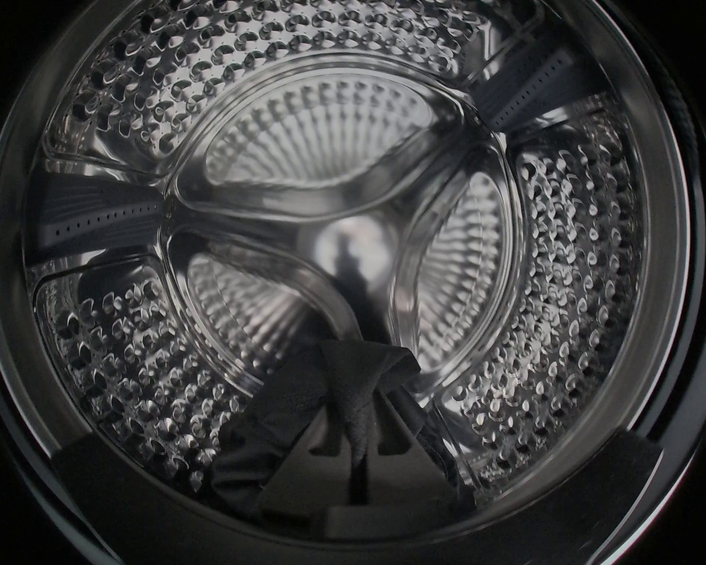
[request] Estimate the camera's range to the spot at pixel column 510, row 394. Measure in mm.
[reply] 166 mm
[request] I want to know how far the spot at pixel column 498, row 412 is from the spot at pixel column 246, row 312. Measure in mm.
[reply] 341 mm
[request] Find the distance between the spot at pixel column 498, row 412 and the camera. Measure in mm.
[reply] 166 mm
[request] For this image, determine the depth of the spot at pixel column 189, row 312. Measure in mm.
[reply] 200 mm
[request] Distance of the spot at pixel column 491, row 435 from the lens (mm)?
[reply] 156 mm
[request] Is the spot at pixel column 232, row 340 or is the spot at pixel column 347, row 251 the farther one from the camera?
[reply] The spot at pixel column 232, row 340
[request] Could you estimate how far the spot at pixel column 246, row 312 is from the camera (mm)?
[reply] 224 mm
